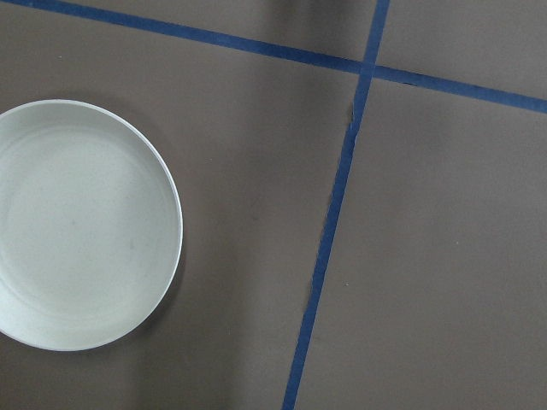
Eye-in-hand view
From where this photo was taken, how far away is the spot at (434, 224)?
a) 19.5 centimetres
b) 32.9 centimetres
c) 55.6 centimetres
b
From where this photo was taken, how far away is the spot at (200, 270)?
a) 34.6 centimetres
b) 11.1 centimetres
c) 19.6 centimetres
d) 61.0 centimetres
a
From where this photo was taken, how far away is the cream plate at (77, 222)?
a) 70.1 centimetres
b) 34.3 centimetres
b
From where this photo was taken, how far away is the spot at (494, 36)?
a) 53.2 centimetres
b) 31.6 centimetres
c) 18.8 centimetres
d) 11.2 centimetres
b
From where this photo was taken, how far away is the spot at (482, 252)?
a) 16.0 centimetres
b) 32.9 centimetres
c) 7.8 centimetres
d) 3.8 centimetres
b
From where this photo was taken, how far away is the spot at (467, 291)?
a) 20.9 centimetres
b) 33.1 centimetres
b
